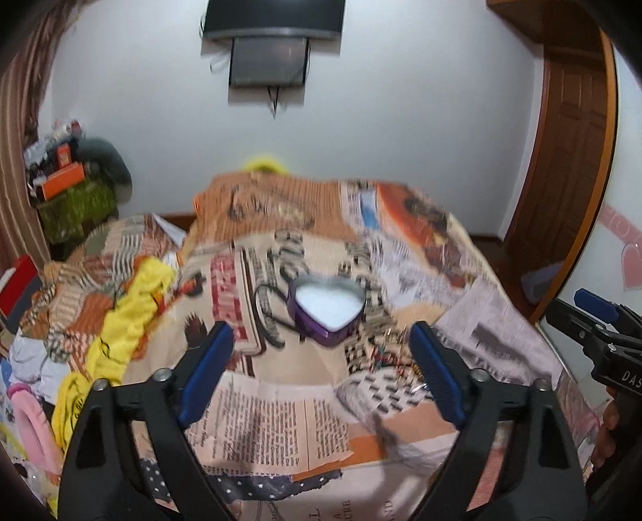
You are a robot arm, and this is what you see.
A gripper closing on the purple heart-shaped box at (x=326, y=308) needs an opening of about 9.5 centimetres.
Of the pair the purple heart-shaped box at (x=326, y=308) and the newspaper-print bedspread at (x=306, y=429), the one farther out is the purple heart-shaped box.
